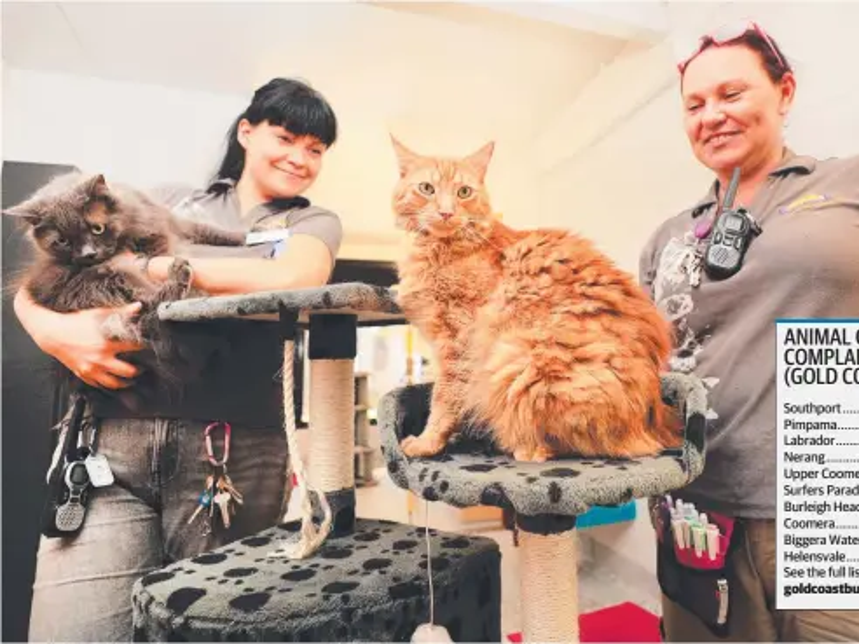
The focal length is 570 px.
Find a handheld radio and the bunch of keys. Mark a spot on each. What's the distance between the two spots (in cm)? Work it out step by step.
Handheld radio: pixel (730, 236), depth ≈ 85.8 cm
Bunch of keys: pixel (217, 487), depth ≈ 98.9 cm
Offset across the image ≈ 92.7 cm
Depth offset = 98.9 - 85.8 = 13.1 cm
Straight-line distance = sqrt(offset across the image^2 + depth offset^2) = sqrt(92.7^2 + 13.1^2) = 93.6 cm
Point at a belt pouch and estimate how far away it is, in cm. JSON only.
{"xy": [699, 571], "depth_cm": 86.3}
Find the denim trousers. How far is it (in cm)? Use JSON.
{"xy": [149, 520], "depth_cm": 96.5}
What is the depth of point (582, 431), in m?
0.678
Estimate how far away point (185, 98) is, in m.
1.096
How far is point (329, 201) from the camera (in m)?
1.124
